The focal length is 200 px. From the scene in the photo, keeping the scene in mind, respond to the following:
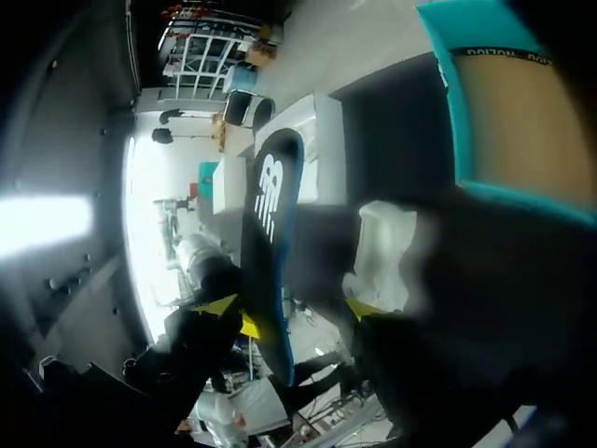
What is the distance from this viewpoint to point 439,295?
28.6cm

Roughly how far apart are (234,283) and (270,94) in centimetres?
290.9

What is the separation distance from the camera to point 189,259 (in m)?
0.33

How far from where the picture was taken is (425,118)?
0.28 meters

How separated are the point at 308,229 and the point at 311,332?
181.4 cm

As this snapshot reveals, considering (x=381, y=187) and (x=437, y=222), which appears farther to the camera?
(x=381, y=187)

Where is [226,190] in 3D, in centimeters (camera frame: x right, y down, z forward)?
(-37.3, -19.2, 105.7)

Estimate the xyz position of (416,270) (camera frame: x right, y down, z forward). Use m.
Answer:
(0.251, 0.092, 0.335)

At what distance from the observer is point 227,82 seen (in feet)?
9.29

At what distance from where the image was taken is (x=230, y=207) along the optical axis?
3.540ft

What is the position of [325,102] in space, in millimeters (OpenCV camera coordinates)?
(83, -313, 428)

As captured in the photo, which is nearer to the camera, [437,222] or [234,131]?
[437,222]

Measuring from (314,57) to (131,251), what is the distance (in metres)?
4.84

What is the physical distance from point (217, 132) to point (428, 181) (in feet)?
15.89

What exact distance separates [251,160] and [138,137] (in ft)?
14.04

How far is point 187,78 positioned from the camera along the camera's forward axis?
3.19m

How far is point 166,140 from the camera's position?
3433 mm

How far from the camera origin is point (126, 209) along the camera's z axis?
3.17m

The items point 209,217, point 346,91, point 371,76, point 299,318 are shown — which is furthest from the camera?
point 209,217

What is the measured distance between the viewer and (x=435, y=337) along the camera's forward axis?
28.1 cm

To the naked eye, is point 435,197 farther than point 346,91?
No

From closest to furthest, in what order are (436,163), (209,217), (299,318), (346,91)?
(436,163) < (346,91) < (299,318) < (209,217)

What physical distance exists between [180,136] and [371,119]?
15.243 ft
